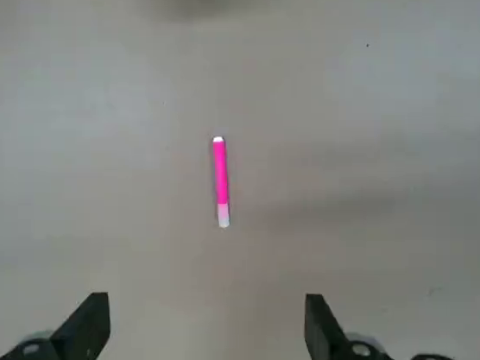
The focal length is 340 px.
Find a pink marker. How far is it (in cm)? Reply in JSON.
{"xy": [220, 154], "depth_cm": 48.1}
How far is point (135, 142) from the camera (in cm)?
48.6
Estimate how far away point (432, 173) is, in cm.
50.1
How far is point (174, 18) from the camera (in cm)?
45.7
